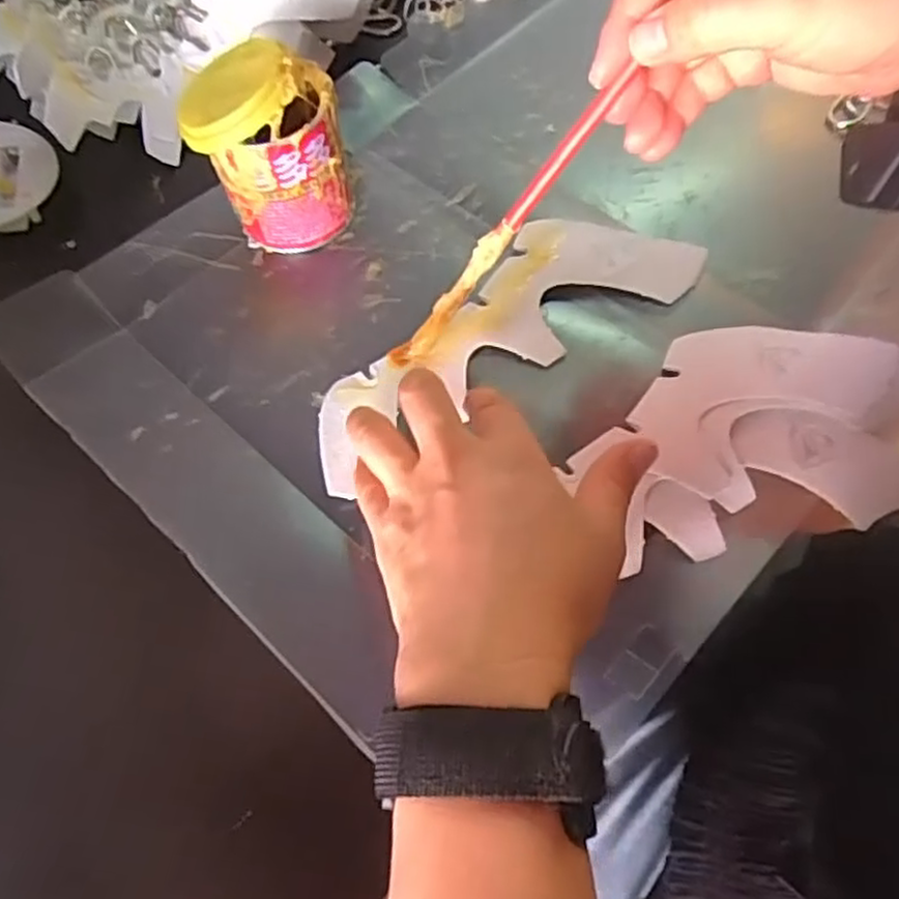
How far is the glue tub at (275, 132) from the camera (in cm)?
37.8
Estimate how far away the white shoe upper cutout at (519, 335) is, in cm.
36.5
